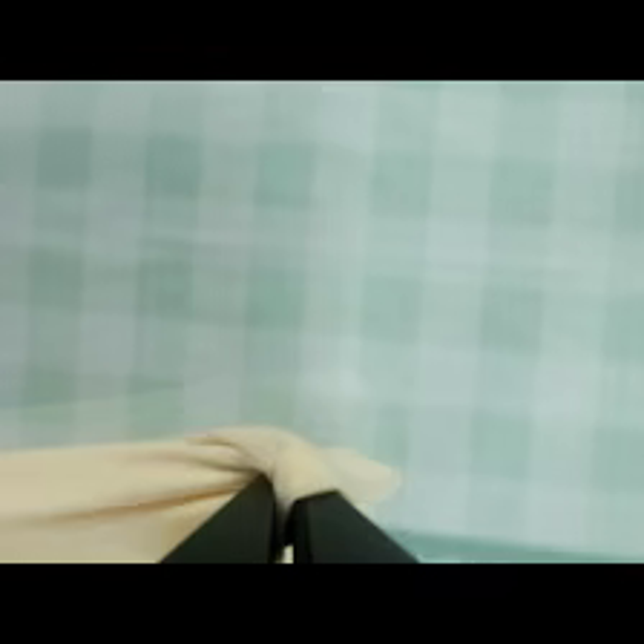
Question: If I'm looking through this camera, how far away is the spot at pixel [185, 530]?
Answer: 0.271 m.

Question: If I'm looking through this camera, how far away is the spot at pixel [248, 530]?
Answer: 0.147 m.

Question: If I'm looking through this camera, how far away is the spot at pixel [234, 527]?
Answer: 0.148 m.

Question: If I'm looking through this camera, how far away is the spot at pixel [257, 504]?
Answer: 0.164 m.

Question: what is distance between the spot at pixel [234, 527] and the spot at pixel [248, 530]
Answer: 0.003 m.

